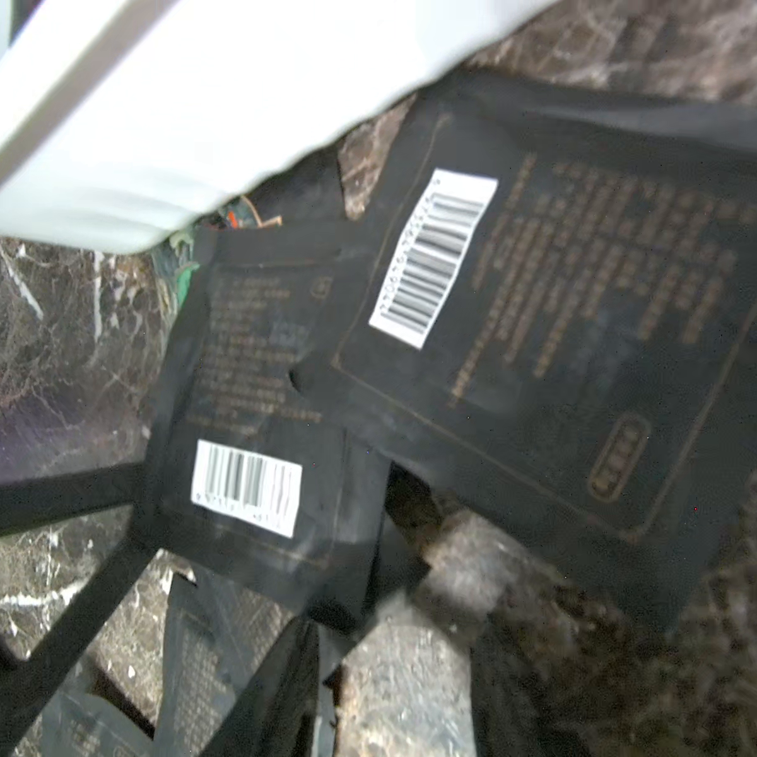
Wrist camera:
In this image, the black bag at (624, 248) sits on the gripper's right.
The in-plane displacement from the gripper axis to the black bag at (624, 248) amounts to 1.7in right and 2.9in up.
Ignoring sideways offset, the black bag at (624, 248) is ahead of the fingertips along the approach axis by 0.7in.
